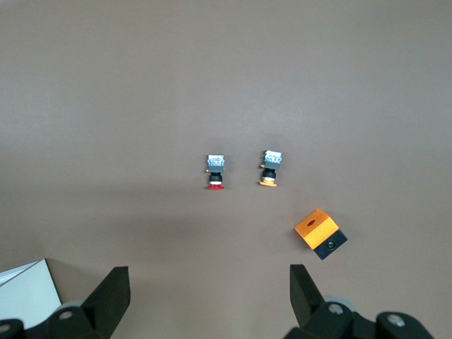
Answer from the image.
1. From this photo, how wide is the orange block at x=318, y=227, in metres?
Maybe 0.070 m.
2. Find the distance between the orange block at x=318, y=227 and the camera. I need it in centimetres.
The orange block at x=318, y=227 sits about 56.5 cm away.
